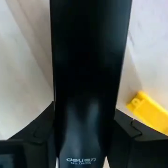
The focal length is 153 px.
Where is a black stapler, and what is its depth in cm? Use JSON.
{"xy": [90, 70], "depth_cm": 6.2}
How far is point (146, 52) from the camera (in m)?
0.113
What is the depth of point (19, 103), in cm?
13.3
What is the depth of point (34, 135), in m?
0.061
